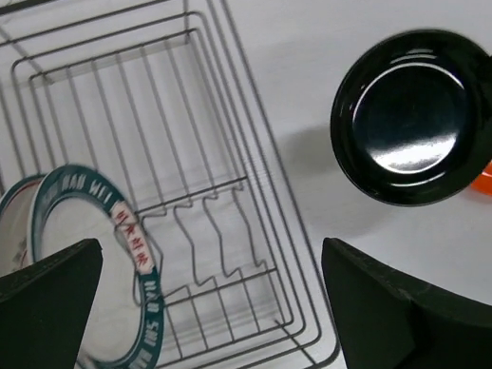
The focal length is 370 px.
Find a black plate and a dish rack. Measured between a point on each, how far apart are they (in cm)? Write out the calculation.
Black plate: pixel (417, 122), depth ≈ 32.3 cm
Dish rack: pixel (120, 74), depth ≈ 45.7 cm
Offset in the image plane ≈ 31.0 cm
Depth offset = 45.7 − 32.3 = 13.4 cm
Straight-line distance = √(offset in the image plane² + depth offset²) = √(31.0² + 13.4²) = 33.8 cm
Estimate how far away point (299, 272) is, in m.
0.441
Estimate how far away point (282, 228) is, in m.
0.446
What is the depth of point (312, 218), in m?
0.448
